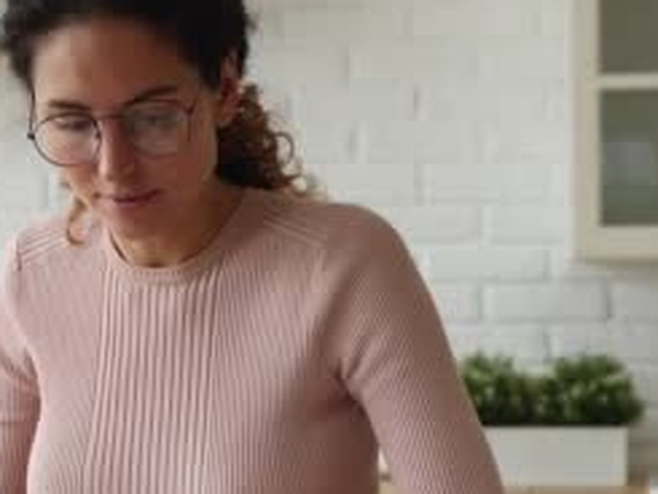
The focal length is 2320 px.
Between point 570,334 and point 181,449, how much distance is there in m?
2.25

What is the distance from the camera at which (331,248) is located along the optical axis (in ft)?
7.56

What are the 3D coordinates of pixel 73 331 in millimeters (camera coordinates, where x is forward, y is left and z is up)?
(2428, 268, -89)

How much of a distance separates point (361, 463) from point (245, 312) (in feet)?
0.63

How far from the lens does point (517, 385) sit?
4215 millimetres

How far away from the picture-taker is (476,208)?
448 centimetres

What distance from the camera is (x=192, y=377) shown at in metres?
2.34

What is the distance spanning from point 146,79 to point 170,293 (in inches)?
11.0

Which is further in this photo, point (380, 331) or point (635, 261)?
point (635, 261)

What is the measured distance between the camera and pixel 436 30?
448cm

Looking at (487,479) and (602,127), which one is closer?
(487,479)

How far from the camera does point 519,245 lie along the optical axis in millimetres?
4484

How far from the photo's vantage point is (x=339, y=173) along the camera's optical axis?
4.49m

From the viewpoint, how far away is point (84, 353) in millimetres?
2409

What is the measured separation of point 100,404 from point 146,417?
67 mm

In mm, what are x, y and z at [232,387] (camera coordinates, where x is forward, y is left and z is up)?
(2313, 97, -141)

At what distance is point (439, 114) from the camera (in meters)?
4.48

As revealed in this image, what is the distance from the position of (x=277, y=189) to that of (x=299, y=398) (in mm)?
297

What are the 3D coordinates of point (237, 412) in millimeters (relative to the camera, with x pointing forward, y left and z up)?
(2295, 90, -164)

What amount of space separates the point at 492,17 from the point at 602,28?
1.07 ft

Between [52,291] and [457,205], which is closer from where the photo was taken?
[52,291]
